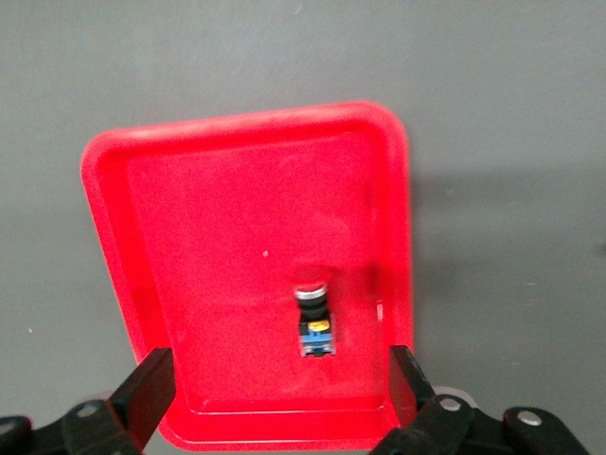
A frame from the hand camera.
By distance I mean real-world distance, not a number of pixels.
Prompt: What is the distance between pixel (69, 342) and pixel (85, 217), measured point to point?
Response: 15.0 cm

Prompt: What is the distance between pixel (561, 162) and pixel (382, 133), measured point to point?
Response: 15.3 cm

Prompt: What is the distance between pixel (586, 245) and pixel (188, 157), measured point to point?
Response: 35.3 cm

